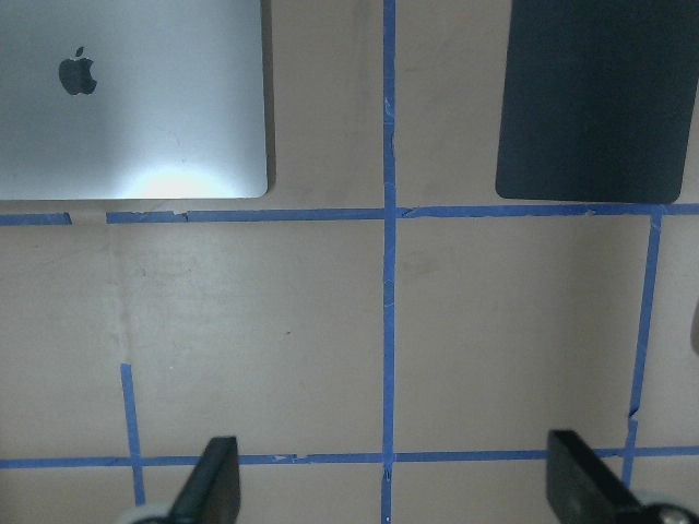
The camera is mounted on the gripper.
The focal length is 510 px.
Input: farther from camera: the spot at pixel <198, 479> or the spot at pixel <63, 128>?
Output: The spot at pixel <63, 128>.
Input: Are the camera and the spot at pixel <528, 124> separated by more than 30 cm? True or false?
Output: True.
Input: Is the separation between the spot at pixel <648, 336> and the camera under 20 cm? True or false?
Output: False.
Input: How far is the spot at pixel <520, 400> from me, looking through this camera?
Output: 48.7 cm.
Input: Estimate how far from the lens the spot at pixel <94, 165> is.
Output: 42.9 cm.
